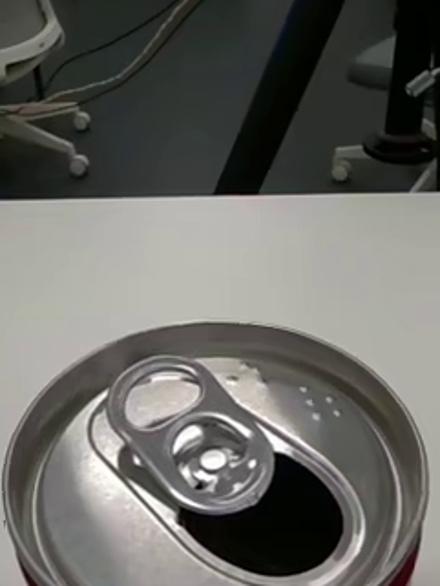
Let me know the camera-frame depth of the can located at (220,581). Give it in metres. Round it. 0.08 metres
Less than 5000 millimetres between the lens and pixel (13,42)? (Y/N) Y
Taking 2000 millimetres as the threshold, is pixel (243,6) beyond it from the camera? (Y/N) Y
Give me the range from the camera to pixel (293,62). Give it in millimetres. 594 millimetres
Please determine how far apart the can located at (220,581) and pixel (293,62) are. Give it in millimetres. 565 millimetres
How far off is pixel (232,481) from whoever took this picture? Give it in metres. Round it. 0.09 metres
